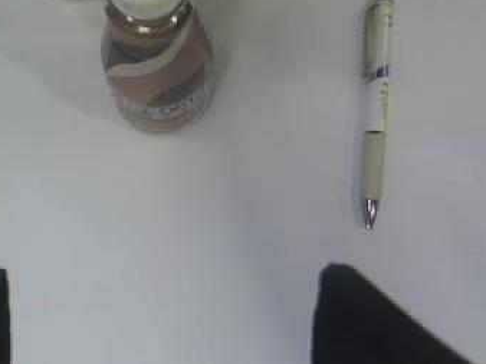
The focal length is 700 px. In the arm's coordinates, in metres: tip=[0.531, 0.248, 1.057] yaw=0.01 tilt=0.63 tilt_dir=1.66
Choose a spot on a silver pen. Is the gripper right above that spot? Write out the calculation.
Silver pen: pixel (378, 17)
Spot straight below the gripper: (182, 319)
Offset right in the picture: about 0.117 m
Offset up in the picture: about 0.175 m
Picture right, in the arm's axes = (cos(yaw), sin(yaw)) = (cos(0.01), sin(0.01)) = (1.000, 0.010)
Picture up, in the arm's axes = (-sin(yaw), cos(yaw)) = (-0.010, 1.000)
Move = offset right * picture right + offset up * picture up = 0.117 * (1.000, 0.010) + 0.175 * (-0.010, 1.000) = (0.115, 0.176) m
Goal = tip + move = (0.531, 0.248) + (0.115, 0.176) = (0.646, 0.424) m
Distance to move = sqrt(0.115^2 + 0.176^2) = 0.210 m
Lined up (within 0.02 m)? 0.210 >= 0.02, so no
